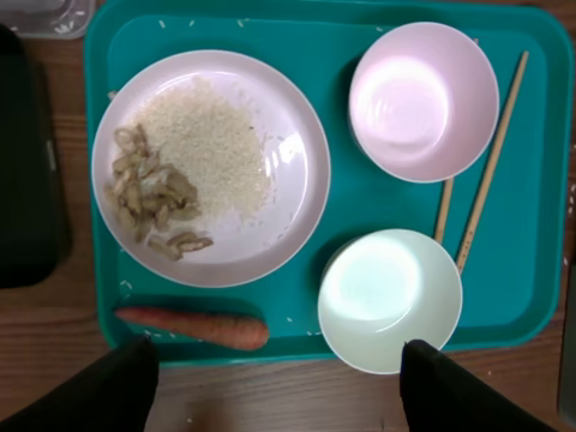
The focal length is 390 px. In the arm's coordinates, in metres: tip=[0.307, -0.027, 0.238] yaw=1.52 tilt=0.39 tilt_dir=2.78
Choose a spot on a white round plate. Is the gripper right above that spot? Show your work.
White round plate: at (257, 244)
Spot straight below the gripper: (244, 231)
Error right in the picture ≈ 0.011 m
Error up in the picture ≈ -0.010 m
Picture right, in the arm's axes = (cos(yaw), sin(yaw)) = (cos(1.52), sin(1.52)) = (0.051, 0.999)
Picture up, in the arm's axes = (-sin(yaw), cos(yaw)) = (-0.999, 0.051)
Move = error right × picture right + error up × picture up = 0.011 × (0.051, 0.999) + (-0.010) × (-0.999, 0.051) = (0.011, 0.010) m
New position = tip + move = (0.307, -0.027) + (0.011, 0.010) = (0.318, -0.017) m
Length of the move = √(0.011² + 0.010²) = 0.015 m
Lined up (within 0.02 m)? 0.015 < 0.02, so yes
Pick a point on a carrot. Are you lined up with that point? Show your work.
Carrot: at (233, 331)
Spot straight below the gripper: (244, 231)
Error right in the picture ≈ -0.010 m
Error up in the picture ≈ -0.080 m
Picture right, in the arm's axes = (cos(yaw), sin(yaw)) = (cos(1.52), sin(1.52)) = (0.051, 0.999)
Picture up, in the arm's axes = (-sin(yaw), cos(yaw)) = (-0.999, 0.051)
Move = error right × picture right + error up × picture up = -0.010 × (0.051, 0.999) + (-0.080) × (-0.999, 0.051) = (0.079, -0.014) m
New position = tip + move = (0.307, -0.027) + (0.079, -0.014) = (0.386, -0.041) m
Length of the move = √(0.079² + (-0.014)²) = 0.080 m
Lined up (within 0.02 m)? 0.080 ≥ 0.02, so no
